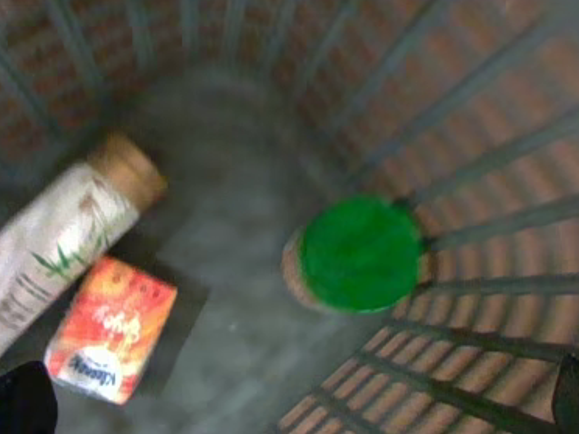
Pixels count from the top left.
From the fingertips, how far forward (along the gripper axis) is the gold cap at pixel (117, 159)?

21.9cm

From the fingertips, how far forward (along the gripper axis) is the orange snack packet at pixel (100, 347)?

16.1cm

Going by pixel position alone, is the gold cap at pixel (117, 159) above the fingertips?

yes

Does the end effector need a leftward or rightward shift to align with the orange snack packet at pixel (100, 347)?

left

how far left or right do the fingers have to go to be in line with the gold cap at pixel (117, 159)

left: 11.6cm

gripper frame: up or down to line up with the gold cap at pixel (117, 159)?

down

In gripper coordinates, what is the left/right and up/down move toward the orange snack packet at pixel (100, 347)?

left: 12.3cm, down: 13.4cm

